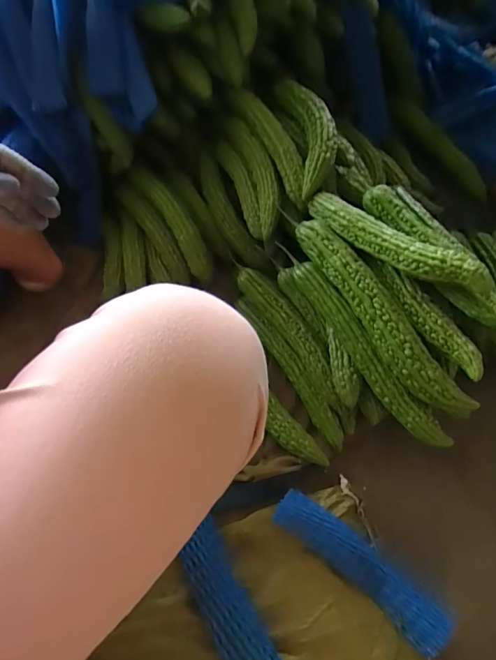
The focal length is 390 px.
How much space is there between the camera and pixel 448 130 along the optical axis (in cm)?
80.4

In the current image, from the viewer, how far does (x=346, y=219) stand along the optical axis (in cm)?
53.6

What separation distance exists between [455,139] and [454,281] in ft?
1.634

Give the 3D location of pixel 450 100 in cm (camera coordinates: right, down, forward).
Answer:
(42.4, -48.1, 82.5)

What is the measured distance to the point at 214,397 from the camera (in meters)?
0.220

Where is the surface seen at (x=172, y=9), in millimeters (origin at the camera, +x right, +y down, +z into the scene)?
(-115, -488, 600)

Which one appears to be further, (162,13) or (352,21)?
(352,21)

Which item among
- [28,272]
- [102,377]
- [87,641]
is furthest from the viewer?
[28,272]

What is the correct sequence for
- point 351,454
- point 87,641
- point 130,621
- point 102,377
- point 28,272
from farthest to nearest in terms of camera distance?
point 28,272 → point 351,454 → point 130,621 → point 87,641 → point 102,377

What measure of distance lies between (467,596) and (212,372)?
0.526 metres

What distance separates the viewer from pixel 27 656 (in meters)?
0.247

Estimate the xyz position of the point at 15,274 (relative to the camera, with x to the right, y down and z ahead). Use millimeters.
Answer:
(-403, -96, 684)

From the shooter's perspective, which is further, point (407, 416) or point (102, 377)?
point (407, 416)

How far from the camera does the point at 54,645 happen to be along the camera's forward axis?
0.253 meters

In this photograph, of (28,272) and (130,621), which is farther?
(28,272)

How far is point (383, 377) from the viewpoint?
19.83 inches

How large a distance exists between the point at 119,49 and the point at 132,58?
0.026 m

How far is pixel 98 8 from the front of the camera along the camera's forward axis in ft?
2.109

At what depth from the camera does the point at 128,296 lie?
25.3cm

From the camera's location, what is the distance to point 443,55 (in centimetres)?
88.6

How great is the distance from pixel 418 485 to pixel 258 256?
1.396ft

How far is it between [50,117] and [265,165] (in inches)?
14.24

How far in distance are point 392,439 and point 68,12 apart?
2.722 feet
